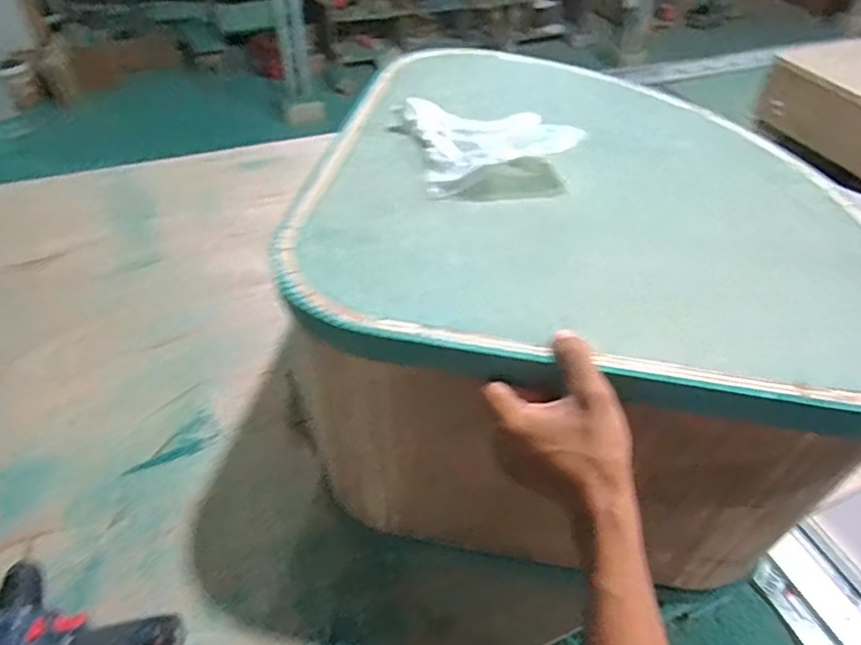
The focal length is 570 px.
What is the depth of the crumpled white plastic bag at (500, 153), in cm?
58.3
